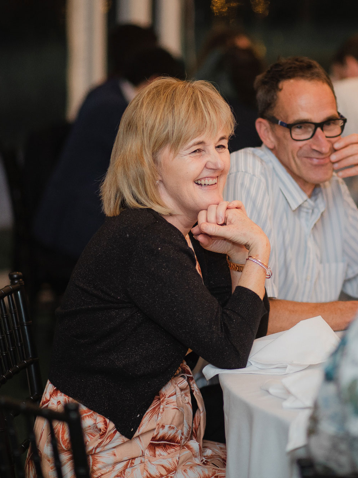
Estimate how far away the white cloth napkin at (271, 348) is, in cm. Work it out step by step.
Edge pixels: (207, 378), (330, 328)
Real size: about 22.5 cm
Size in the image = sqrt((330 - 207)^2 + (378 - 328)^2) = 133 px
Focal length: about 2130 px
Depth = focal length * real size / size in the image = 2130 * 22.5 / 133 = 360.3 cm
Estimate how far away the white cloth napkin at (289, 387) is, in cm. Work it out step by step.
Edge pixels: (262, 388), (323, 369)
Real size: about 10.3 cm
Size in the image = sqrt((323 - 262)^2 + (388 - 369)^2) = 64 px
Depth = focal length * real size / size in the image = 2130 * 10.3 / 64 = 342.8 cm
